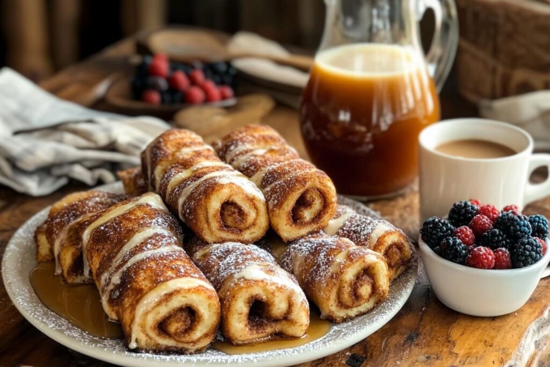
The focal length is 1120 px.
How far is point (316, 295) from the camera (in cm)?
87.9
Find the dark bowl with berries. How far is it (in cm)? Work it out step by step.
Location: (172, 87)
Edge pixels: (105, 94), (234, 80)
Size in pixels = sqrt((234 - 105)^2 + (94 - 80)^2) = 130 px
Physical size: about 16.5 cm
Depth = focal length * physical size / size in pixels = 1120 * 16.5 / 130 = 142.2 cm
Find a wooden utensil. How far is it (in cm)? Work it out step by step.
Location: (207, 47)
Edge pixels: (139, 39), (312, 62)
Size in pixels = sqrt((312 - 139)^2 + (62 - 39)^2) = 175 px
Physical size: about 25.0 cm
Depth = focal length * physical size / size in pixels = 1120 * 25.0 / 175 = 160.0 cm
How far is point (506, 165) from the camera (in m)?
1.00
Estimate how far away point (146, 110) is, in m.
1.37
